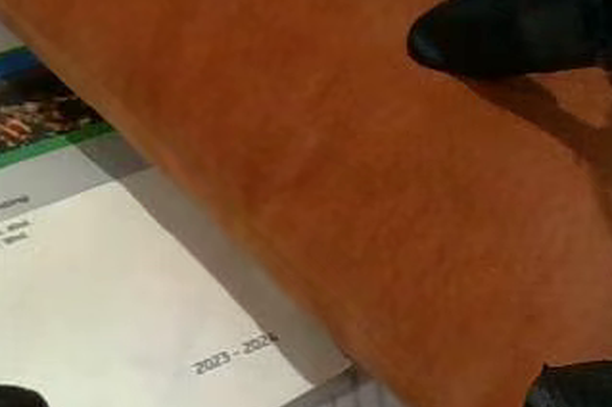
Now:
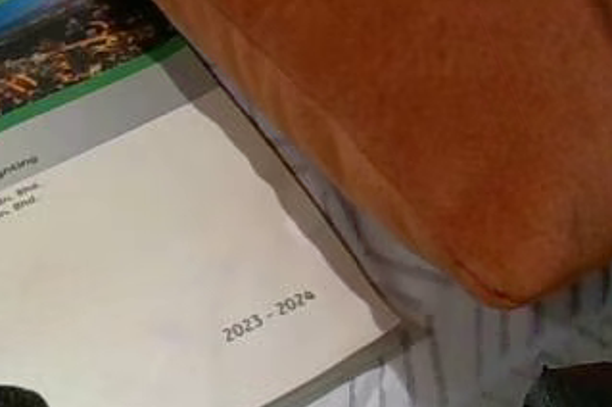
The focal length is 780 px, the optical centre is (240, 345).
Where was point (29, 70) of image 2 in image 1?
[23, 116]
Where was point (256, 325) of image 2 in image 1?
[224, 361]
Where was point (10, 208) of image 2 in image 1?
[1, 241]
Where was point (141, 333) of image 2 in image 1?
[119, 361]
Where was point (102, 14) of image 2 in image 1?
hidden
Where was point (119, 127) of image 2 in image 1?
[105, 174]
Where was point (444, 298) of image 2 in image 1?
hidden
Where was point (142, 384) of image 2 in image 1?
out of view
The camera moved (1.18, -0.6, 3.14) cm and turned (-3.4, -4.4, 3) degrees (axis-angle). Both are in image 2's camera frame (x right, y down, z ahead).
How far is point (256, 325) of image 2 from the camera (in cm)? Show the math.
Same point in image 1: (224, 361)
Lens distortion: small
Corrected for the turn = (224, 361) rotated by (3.4, 4.4, -3) degrees = (284, 314)
Shift in x = 284 - 256 = 28 px
Pixels from centre = 284 - 240 = 44 px
Depth = (focal length × move right - pixels from centre × move ahead) / shift = (780 × 1.18 - 44 × 3.14) / 28 = (920.4 - 138.16) / 28 = 782.24 / 28 = 27.9 cm
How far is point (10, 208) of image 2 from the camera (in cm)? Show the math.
Same point in image 1: (1, 241)
Lens distortion: small
Corrected for the turn = (1, 241) rotated by (3.4, 4.4, -3) degrees = (57, 207)
Shift in x = 57 - 10 = 47 px
Pixels from centre = 57 - 240 = -183 px
Depth = (focal length × move right - pixels from centre × move ahead) / shift = (780 × 1.18 - (-183) × 3.14) / 47 = (920.4 - (-574.62)) / 47 = 1495.02 / 47 = 31.8 cm
